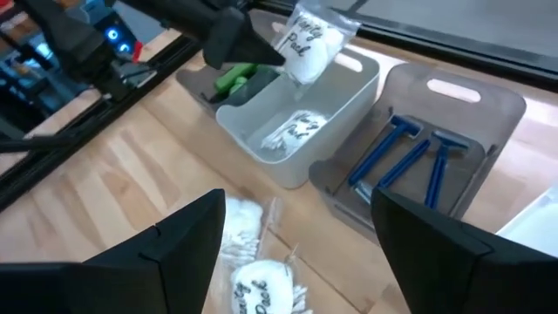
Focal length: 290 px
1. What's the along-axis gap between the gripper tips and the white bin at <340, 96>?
0.351 meters
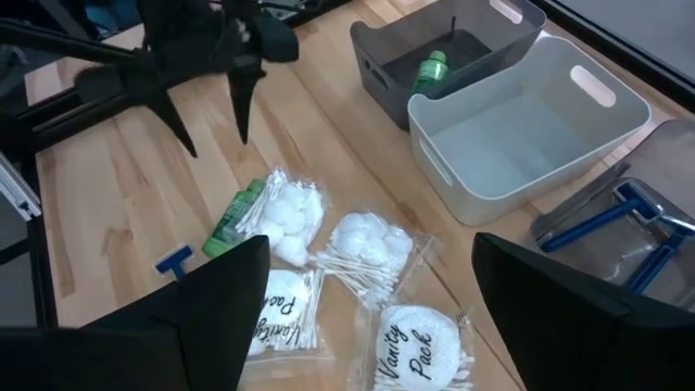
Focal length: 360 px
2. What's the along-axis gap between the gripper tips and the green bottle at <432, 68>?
0.370 meters
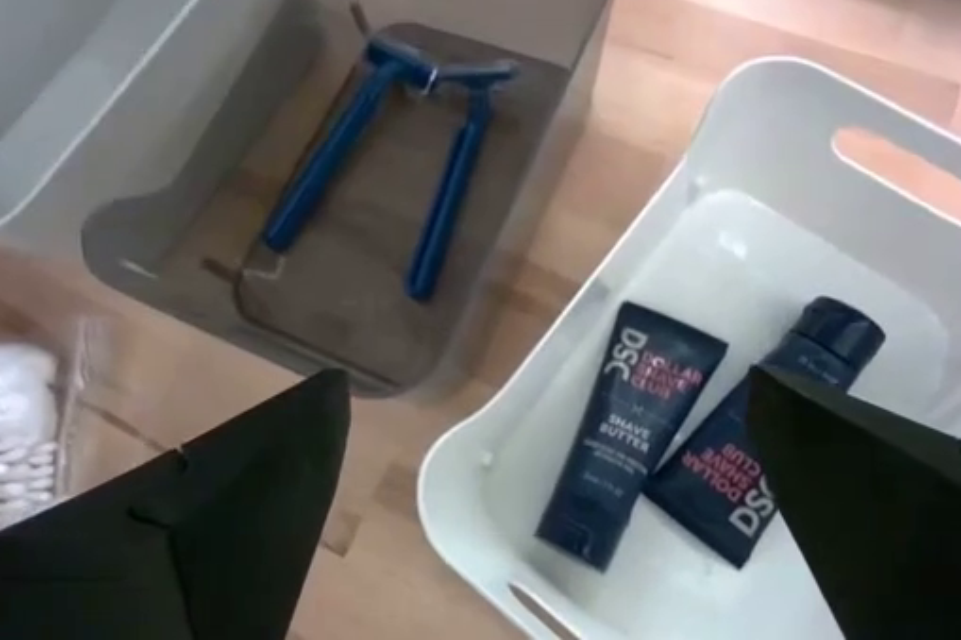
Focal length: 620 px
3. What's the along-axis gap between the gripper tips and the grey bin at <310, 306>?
0.165 meters
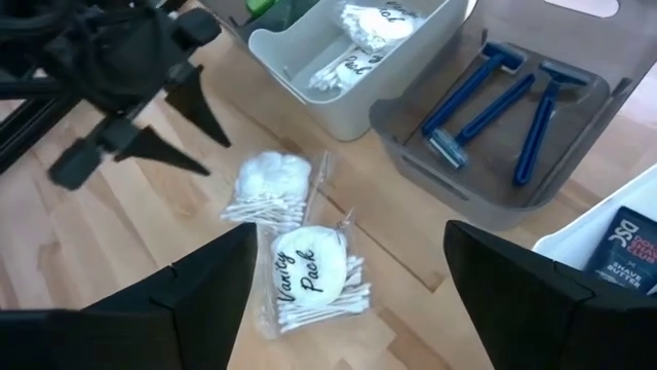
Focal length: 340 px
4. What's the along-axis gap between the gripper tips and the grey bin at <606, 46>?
0.204 meters
